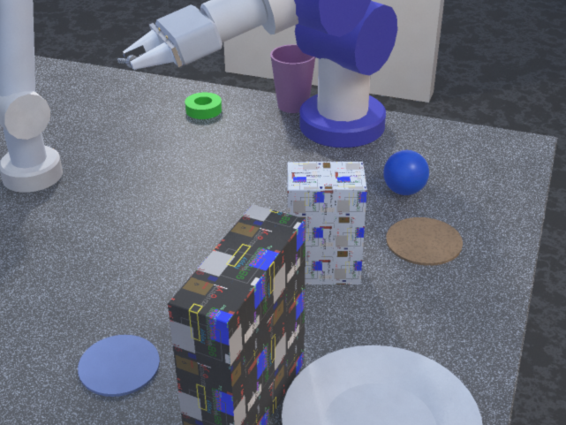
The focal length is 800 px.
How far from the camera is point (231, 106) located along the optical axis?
1.435 m

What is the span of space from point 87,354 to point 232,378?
0.276 m

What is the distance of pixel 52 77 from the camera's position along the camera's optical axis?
153.7cm

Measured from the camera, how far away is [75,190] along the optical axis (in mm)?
1221

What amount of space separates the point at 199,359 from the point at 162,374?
0.660 ft

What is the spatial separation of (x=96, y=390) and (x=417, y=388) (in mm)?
356

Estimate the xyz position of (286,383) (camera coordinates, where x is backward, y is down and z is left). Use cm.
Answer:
(-88.4, 18.8, -0.4)

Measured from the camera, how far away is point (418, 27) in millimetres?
2659

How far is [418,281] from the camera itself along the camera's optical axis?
1.044m

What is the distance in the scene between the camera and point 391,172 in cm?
117.0

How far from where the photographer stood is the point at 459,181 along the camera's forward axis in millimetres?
1233

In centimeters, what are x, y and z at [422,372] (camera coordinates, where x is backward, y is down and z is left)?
(-89.8, 17.8, -15.6)

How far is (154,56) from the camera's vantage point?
93.1cm

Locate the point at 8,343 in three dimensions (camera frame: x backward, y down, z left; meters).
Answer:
(-0.956, 0.157, 0.330)

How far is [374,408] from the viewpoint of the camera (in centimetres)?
86.8
